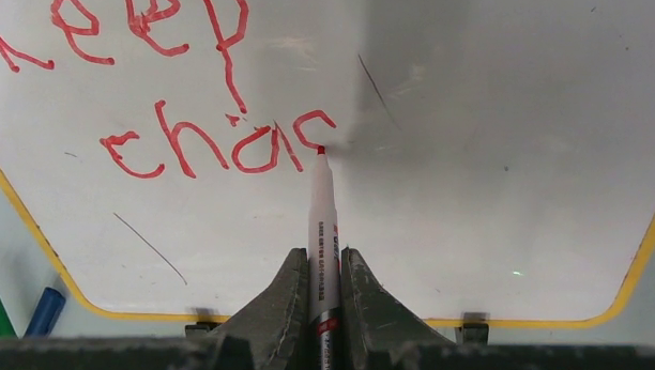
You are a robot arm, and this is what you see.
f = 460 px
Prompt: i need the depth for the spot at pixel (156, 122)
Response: 18.7 centimetres

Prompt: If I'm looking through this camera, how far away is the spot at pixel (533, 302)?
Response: 22.5 centimetres

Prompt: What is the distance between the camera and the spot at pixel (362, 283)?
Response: 10.7 centimetres

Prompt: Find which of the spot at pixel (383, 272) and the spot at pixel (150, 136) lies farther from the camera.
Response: the spot at pixel (383, 272)

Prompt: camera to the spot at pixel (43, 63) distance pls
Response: 17.7 centimetres

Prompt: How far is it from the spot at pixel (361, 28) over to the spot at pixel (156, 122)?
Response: 9.0 centimetres

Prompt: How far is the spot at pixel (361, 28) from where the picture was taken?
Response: 15.8 centimetres

